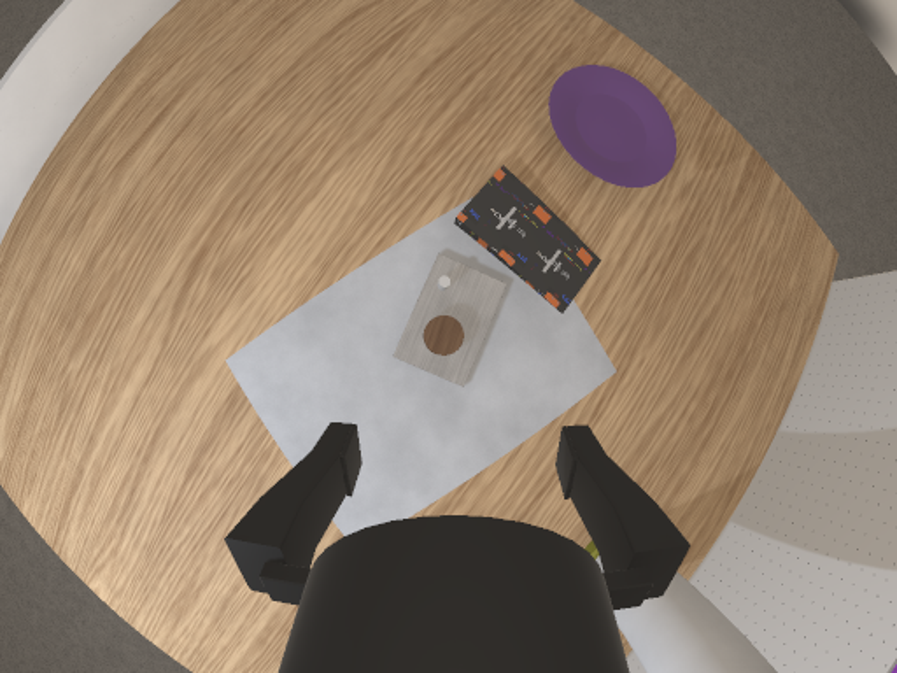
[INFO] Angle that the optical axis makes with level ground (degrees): 84 degrees
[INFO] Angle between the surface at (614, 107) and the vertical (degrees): 89 degrees
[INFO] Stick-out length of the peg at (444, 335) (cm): 1.7 centimetres
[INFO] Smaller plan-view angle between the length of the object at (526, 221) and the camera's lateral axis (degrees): 39 degrees
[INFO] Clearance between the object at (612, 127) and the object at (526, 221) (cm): 6.2 centimetres
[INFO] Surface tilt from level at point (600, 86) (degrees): 21 degrees
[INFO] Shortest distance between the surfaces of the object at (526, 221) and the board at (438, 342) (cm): 1.6 centimetres
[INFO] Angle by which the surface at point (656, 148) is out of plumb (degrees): 69 degrees
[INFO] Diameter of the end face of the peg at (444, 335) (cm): 3.6 centimetres
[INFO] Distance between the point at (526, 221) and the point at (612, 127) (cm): 17.3 centimetres
